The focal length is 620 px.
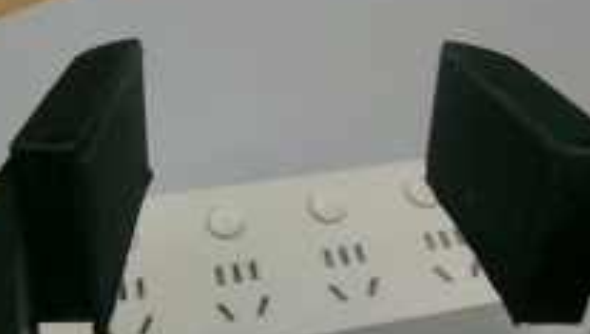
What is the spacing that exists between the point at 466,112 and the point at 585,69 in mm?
309

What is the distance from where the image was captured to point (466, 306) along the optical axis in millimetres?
240

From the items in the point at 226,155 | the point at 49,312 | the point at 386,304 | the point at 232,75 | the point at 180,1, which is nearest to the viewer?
the point at 49,312

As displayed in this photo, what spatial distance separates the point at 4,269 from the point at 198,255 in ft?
0.58

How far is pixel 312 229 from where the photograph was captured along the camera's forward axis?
0.25 meters

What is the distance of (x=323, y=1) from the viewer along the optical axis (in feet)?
1.25

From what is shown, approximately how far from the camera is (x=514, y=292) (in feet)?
0.30

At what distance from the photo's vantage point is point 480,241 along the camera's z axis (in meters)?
0.10

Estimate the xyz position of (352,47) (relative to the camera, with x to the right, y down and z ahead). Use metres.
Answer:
(0.033, -0.070, 0.360)

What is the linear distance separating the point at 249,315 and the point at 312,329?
23mm

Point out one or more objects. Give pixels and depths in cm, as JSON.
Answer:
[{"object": "power strip", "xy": [312, 269], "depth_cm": 23.9}]

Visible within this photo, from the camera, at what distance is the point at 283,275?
237 millimetres

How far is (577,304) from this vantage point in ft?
0.29

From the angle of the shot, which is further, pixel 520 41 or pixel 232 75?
pixel 520 41

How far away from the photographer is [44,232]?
3.12 inches

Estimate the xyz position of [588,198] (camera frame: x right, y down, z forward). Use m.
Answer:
(0.037, 0.004, 0.082)

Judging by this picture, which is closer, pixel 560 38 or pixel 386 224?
pixel 386 224

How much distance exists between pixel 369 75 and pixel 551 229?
271 mm
